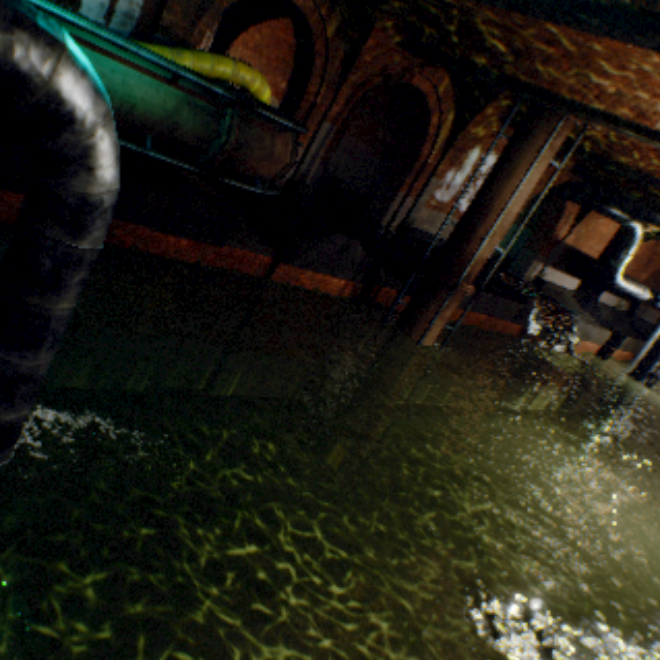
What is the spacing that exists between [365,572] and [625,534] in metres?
14.5

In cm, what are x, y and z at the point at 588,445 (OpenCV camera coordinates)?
(1084, 500, 3089)

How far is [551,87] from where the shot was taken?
12.2 m

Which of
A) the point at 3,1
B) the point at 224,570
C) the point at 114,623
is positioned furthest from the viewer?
the point at 224,570

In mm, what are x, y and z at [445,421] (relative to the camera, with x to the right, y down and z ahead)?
(3726, 3097, 23564)

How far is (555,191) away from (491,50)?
14005mm

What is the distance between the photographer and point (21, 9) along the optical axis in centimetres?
348

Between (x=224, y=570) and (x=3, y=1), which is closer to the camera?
(x=3, y=1)

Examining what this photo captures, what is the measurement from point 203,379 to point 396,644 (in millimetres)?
6625

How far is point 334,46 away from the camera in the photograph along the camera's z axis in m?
14.7

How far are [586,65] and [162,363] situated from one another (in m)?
9.33

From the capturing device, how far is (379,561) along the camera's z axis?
1492 centimetres

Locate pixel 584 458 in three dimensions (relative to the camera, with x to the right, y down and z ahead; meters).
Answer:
(10.58, 5.50, 30.65)

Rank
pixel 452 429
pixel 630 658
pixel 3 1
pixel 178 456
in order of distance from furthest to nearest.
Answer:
pixel 452 429 > pixel 630 658 > pixel 178 456 > pixel 3 1

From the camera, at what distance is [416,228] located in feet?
68.5

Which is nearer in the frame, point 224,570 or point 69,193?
point 69,193

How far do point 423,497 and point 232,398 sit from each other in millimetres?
6399

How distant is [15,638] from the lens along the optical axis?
8.37 meters

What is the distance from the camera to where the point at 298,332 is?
631 inches

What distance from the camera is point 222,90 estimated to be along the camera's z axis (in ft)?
27.8

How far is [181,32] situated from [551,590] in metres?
16.0

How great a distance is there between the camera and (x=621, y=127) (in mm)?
11681

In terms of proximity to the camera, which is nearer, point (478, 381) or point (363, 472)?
point (363, 472)
